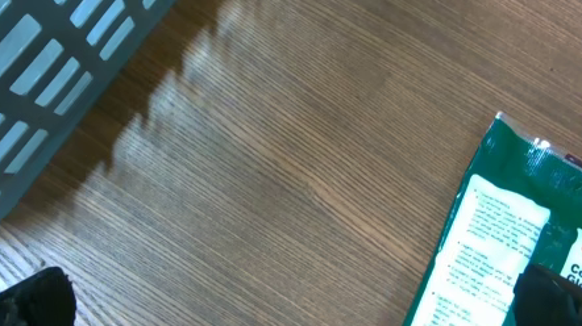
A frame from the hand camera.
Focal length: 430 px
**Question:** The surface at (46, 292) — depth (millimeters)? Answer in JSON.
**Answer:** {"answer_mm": 83}

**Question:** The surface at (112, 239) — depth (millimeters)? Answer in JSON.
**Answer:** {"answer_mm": 261}

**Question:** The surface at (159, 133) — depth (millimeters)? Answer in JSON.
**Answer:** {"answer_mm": 273}

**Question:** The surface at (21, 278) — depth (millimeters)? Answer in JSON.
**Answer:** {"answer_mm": 256}

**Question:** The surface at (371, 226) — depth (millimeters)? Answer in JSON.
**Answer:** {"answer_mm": 270}

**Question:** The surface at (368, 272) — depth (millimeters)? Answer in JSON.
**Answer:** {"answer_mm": 266}

